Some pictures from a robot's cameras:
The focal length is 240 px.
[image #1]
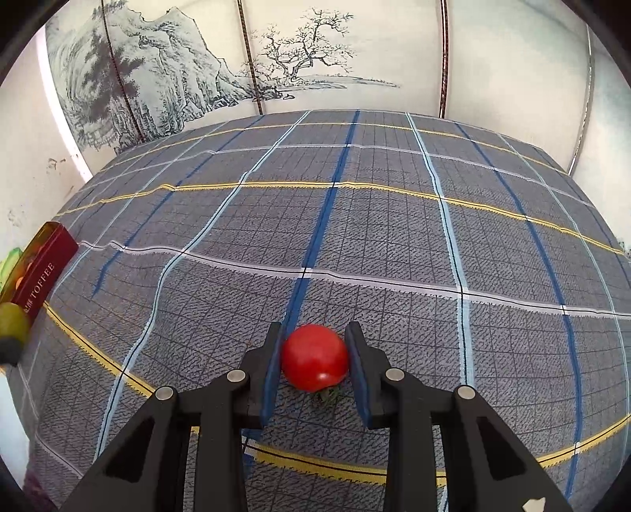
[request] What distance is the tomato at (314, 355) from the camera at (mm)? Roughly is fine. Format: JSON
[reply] {"estimate_mm": 93}
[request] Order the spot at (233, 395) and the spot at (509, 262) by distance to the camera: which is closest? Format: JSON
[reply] {"estimate": "spot at (233, 395)"}
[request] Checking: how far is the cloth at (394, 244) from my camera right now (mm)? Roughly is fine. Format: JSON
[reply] {"estimate_mm": 167}
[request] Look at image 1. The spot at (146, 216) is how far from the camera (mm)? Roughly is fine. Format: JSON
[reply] {"estimate_mm": 240}
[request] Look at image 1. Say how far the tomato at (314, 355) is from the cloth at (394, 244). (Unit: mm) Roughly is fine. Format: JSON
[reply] {"estimate_mm": 107}
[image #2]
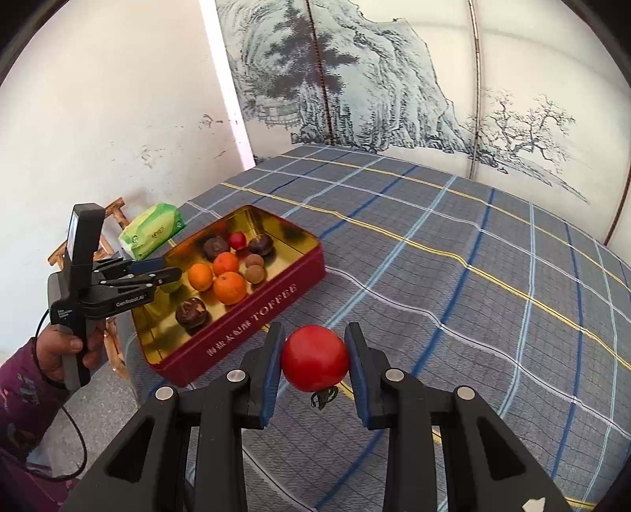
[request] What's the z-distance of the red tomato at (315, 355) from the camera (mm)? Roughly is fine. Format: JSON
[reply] {"estimate_mm": 93}
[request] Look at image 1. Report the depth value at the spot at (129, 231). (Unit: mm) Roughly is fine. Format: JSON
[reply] {"estimate_mm": 226}
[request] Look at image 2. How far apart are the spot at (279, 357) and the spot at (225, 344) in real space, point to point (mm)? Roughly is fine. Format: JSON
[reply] {"estimate_mm": 161}
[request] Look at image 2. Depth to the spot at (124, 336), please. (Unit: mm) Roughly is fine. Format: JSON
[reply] {"estimate_mm": 272}
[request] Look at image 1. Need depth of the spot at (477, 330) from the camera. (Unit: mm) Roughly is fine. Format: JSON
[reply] {"estimate_mm": 118}
